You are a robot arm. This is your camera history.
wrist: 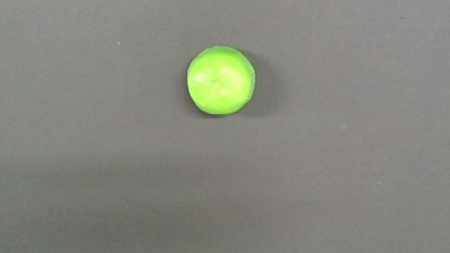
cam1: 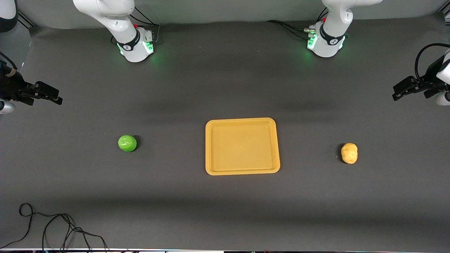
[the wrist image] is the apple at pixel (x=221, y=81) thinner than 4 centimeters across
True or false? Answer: False.
